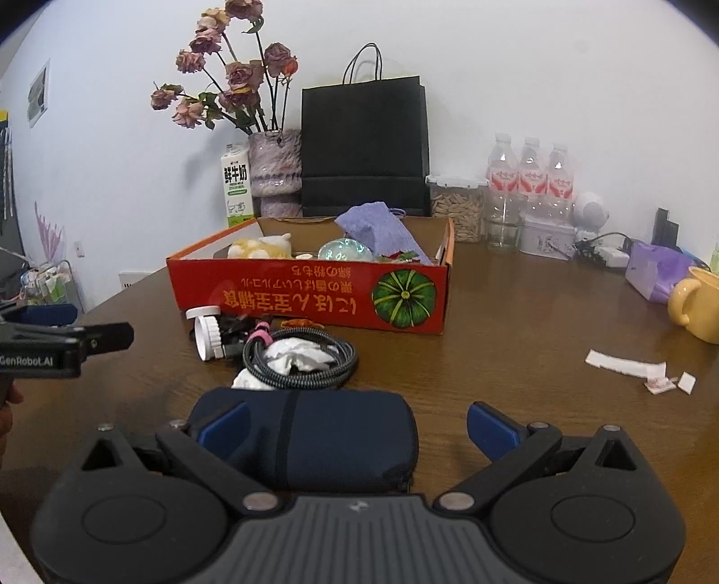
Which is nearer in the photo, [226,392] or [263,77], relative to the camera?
[226,392]

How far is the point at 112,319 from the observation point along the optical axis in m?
0.389

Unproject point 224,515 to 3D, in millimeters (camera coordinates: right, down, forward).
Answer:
(-24, 34, 49)

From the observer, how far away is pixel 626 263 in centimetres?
50.0

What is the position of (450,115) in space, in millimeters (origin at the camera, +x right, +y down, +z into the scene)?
(193, -446, 593)

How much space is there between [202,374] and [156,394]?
0.155 feet

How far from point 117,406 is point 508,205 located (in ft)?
2.177

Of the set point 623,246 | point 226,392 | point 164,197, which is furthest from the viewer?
point 164,197

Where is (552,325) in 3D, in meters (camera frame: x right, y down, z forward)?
(0.210, 0.002, 0.323)

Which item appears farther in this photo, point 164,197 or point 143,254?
point 143,254

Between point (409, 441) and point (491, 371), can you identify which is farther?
point (491, 371)

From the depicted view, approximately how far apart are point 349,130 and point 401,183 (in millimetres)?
151

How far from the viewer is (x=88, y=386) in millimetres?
253

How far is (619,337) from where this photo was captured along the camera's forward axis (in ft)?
0.966

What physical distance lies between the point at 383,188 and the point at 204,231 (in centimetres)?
61.6

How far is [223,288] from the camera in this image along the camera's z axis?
1.150ft

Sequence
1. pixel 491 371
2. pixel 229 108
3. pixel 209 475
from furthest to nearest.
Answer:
1. pixel 229 108
2. pixel 491 371
3. pixel 209 475

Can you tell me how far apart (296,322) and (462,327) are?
6.53 inches

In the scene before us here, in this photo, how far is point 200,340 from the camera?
29.3 centimetres

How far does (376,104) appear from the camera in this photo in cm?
53.7

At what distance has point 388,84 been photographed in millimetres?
509

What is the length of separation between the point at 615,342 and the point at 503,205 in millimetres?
366

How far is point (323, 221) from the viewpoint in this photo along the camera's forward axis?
0.521m
